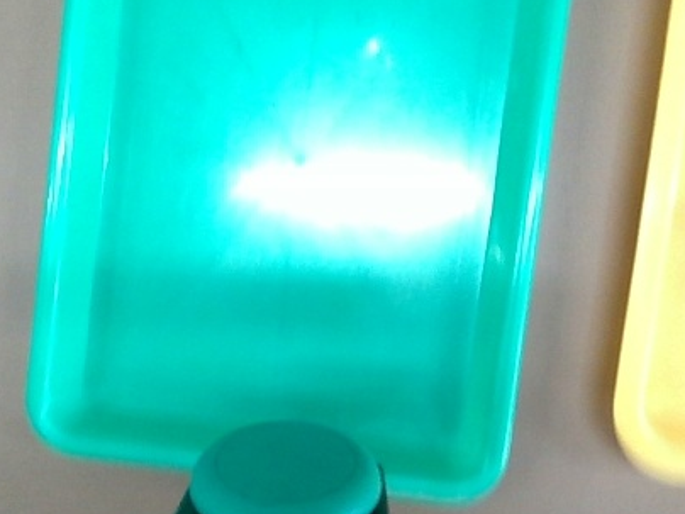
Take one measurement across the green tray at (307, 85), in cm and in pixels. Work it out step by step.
True size: about 24.7 cm
Edges: (54, 133), (544, 182)
Apparent size = sqrt((544 - 54)^2 + (182 - 133)^2) = 492 px
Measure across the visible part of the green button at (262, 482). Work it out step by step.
True size: about 3.7 cm
Edges: (192, 482), (380, 482)
Apparent size = 380 - 192 = 188 px
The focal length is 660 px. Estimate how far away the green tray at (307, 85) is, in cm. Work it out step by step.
Depth = focal length * true size / apparent size = 660 * 24.7 / 492 = 33.1 cm
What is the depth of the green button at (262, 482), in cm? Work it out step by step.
Depth = focal length * true size / apparent size = 660 * 3.7 / 188 = 13.0 cm
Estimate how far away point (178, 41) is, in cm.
35.1
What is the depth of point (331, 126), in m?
0.352
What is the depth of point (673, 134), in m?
0.321
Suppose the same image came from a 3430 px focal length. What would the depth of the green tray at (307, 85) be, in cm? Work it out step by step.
Depth = focal length * true size / apparent size = 3430 * 24.7 / 492 = 172.2 cm
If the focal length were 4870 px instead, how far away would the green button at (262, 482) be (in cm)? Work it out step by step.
Depth = focal length * true size / apparent size = 4870 * 3.7 / 188 = 95.8 cm
